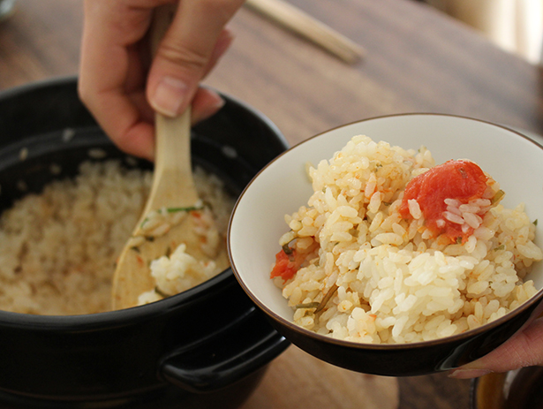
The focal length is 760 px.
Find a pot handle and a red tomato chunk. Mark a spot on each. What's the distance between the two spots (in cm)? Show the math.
Pot handle: at (224, 355), depth ≈ 33.9 cm
Red tomato chunk: at (443, 189), depth ≈ 29.2 cm
Offset in the image plane ≈ 11.3 cm
Depth offset = 33.9 - 29.2 = 4.7 cm
Distance = √(offset in the image plane² + depth offset²) = √(11.3² + 4.7²) = 12.2 cm
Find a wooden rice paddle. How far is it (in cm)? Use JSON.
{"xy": [160, 197], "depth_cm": 42.7}
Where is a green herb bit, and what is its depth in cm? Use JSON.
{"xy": [184, 208], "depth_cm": 42.9}
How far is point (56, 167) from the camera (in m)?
0.49
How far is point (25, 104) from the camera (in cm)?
46.6
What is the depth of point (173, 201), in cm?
42.9
